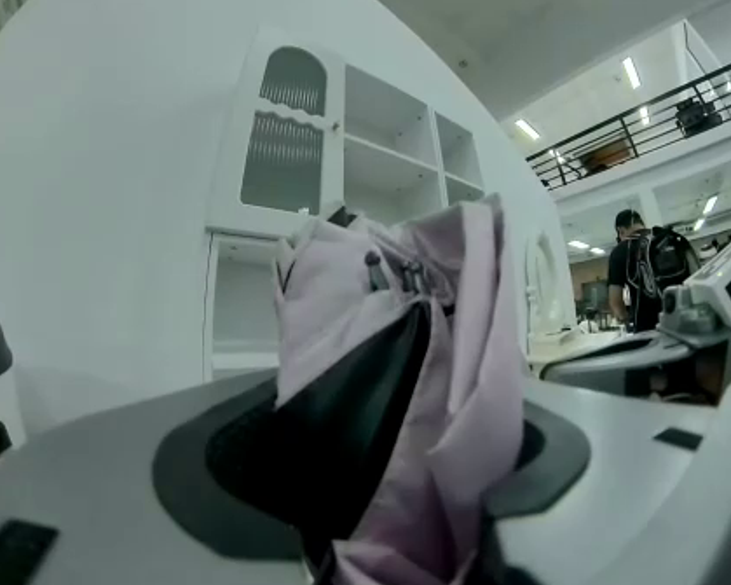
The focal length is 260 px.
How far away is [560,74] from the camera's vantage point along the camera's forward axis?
299.0cm

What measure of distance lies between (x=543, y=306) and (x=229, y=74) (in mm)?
2124

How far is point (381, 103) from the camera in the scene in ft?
2.777

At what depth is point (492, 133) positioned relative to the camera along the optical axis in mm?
1745

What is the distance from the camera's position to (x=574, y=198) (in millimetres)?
3358

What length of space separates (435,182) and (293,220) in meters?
0.549

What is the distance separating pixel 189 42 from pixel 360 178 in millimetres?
738

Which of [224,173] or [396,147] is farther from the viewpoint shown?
[396,147]

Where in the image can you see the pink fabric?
[464,364]

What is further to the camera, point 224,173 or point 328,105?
point 328,105

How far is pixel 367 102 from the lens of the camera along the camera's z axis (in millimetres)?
836

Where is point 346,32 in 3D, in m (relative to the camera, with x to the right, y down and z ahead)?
(-0.110, -1.349, 0.962)

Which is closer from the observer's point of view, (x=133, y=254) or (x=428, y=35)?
(x=133, y=254)

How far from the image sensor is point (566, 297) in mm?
1907

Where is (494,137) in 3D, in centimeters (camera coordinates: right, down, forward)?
(106.5, -122.3, 175.1)

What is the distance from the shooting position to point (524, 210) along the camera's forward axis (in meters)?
1.782

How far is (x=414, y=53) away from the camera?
1.293 meters

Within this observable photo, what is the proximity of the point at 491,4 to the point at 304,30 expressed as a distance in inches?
182.39
